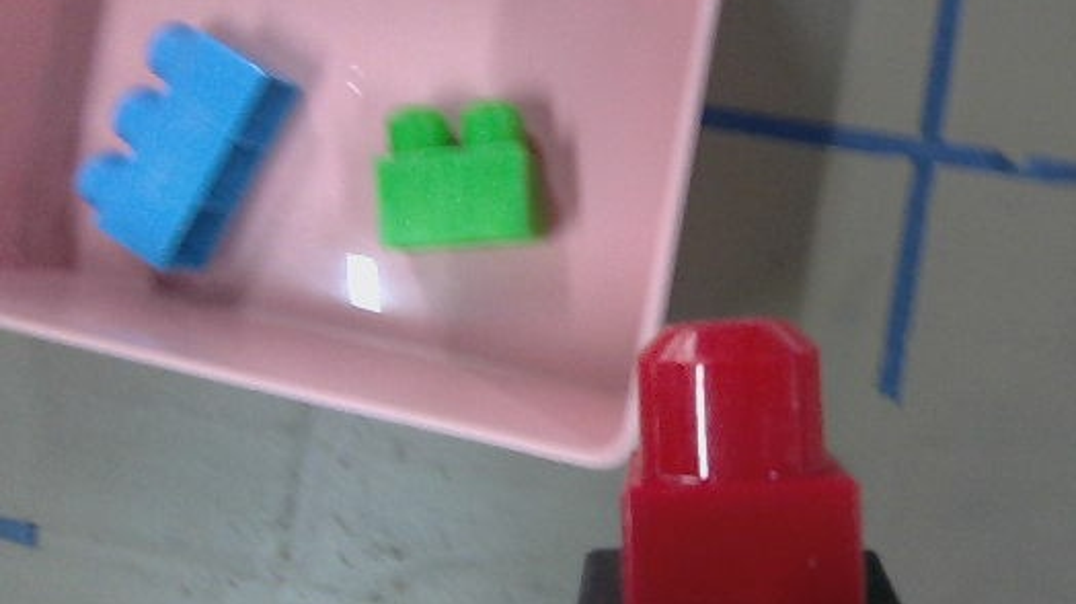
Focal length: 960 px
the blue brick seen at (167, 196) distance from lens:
40 cm
